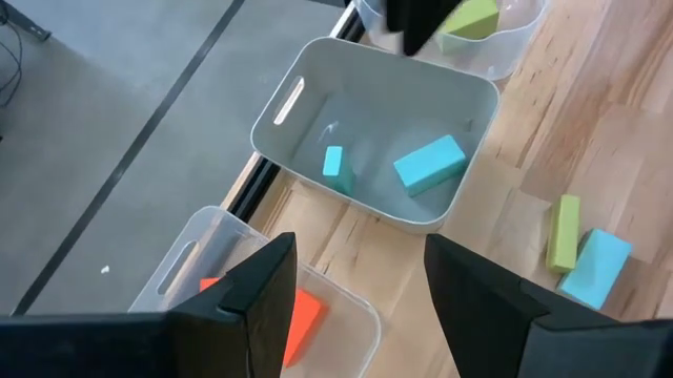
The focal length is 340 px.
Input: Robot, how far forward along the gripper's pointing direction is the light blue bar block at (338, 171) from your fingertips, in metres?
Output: Roughly 0.203 m ahead of the tips.
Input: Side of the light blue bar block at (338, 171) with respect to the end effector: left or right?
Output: That's left.
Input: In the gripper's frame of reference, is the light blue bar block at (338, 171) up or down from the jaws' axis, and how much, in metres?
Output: You'd move 0.033 m down.
